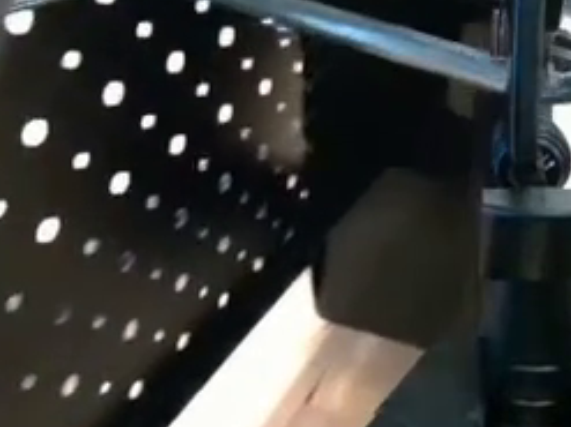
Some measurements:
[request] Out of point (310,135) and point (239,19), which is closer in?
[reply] point (239,19)
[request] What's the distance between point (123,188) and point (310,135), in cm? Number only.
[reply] 9.4
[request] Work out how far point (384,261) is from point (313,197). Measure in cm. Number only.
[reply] 3.8
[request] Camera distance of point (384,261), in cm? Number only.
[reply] 29.3
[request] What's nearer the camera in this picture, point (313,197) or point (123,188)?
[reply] point (123,188)
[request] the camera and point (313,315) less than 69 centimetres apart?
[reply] yes
